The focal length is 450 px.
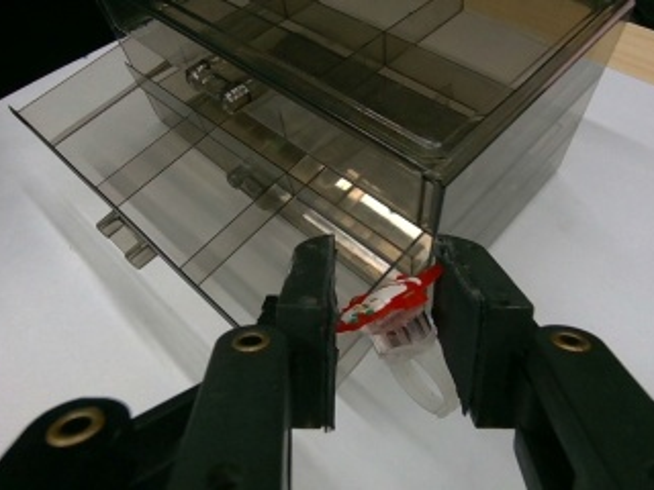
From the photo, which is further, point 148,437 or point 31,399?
point 31,399

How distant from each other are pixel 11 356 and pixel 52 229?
8.0 cm

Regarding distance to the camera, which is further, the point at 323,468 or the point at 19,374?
the point at 19,374

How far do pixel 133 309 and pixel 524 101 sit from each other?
0.210 meters

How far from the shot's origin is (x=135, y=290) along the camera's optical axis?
24.6 cm

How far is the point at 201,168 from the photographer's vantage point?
289 mm

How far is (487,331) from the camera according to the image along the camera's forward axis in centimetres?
6.9

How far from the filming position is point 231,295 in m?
0.237

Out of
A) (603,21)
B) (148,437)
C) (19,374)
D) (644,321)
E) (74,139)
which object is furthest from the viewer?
(74,139)

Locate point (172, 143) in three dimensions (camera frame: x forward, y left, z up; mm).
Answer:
(305, 104, 68)

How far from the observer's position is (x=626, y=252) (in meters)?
0.221

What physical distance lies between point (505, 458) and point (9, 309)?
261mm

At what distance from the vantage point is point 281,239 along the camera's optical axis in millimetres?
251

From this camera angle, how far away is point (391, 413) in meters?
0.194

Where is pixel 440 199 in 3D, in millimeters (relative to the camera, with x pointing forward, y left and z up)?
(133, -35, 14)

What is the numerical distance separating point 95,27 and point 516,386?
0.526 meters

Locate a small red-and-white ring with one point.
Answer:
[387,303]

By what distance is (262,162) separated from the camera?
22.9 centimetres
